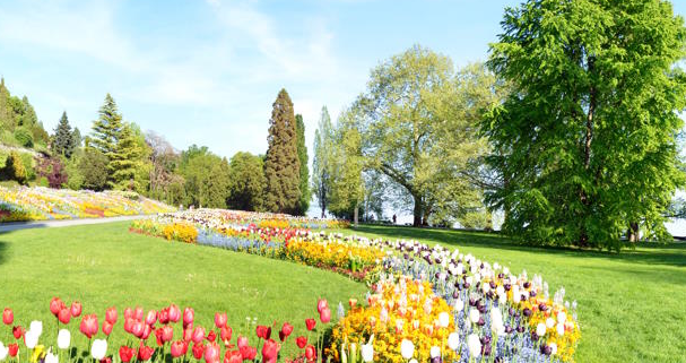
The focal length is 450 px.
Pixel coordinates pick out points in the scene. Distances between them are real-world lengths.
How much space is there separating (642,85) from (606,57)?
1.65 metres

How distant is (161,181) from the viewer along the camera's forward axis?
4781cm

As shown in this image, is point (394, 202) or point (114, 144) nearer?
point (394, 202)

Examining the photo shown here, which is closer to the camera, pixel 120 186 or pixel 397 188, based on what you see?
pixel 397 188

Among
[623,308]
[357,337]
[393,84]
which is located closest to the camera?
[357,337]

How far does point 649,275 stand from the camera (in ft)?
37.1

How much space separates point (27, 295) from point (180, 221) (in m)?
10.7

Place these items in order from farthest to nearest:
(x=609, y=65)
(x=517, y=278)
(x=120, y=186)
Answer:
(x=120, y=186) → (x=609, y=65) → (x=517, y=278)

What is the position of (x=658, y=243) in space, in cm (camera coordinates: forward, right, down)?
(2377, 1539, 302)

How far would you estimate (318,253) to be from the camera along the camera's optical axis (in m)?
11.1

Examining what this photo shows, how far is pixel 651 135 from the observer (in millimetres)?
16854

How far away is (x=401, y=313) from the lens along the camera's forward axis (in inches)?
195

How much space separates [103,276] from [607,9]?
806 inches

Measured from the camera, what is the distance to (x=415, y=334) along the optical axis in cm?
456

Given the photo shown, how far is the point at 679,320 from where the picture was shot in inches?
284

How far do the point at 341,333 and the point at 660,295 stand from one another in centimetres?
695

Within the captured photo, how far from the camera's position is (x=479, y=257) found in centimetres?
1300

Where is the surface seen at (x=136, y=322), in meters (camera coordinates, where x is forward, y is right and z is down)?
(3.00, -1.42, 0.97)

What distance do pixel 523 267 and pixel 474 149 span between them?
48.3 feet

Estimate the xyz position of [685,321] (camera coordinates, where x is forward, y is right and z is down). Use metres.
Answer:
(7.14, 4.97, 2.04)

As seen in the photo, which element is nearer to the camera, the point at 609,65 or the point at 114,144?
the point at 609,65

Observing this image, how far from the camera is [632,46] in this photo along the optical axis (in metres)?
18.0

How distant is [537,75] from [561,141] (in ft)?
9.52
